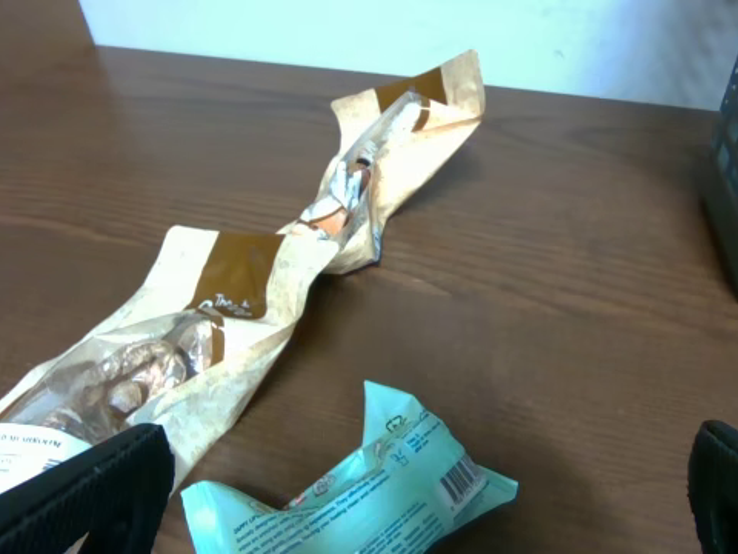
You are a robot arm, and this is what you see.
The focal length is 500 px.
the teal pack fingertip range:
10.5 centimeters.
